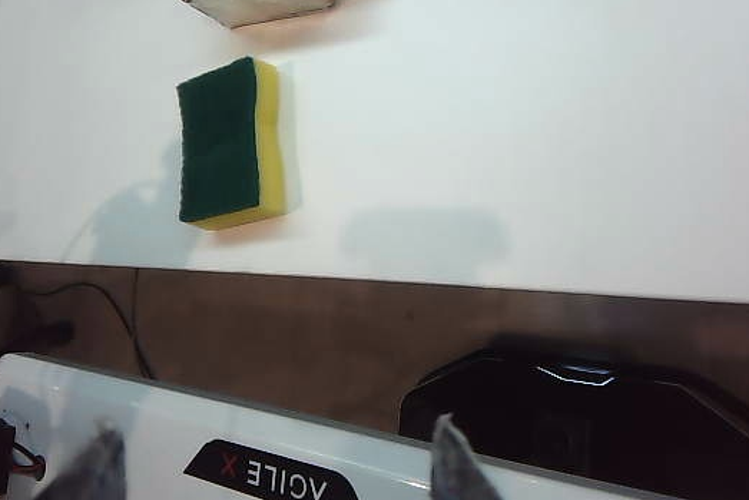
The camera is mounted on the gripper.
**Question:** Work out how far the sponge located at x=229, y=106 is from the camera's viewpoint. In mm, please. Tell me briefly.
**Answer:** Relative to the camera, the sponge located at x=229, y=106 sits at a depth of 431 mm.

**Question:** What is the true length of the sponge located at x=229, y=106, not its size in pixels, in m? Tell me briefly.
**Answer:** A ruler laid along the sponge located at x=229, y=106 would read about 0.107 m.

